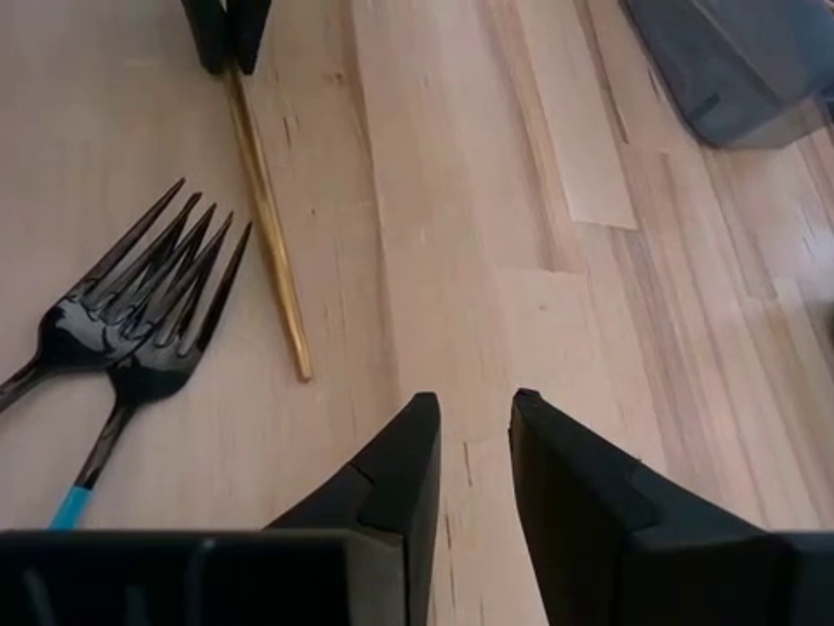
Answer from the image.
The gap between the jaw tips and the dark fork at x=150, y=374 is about 9.1cm.
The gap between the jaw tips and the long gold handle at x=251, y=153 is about 12.6cm.
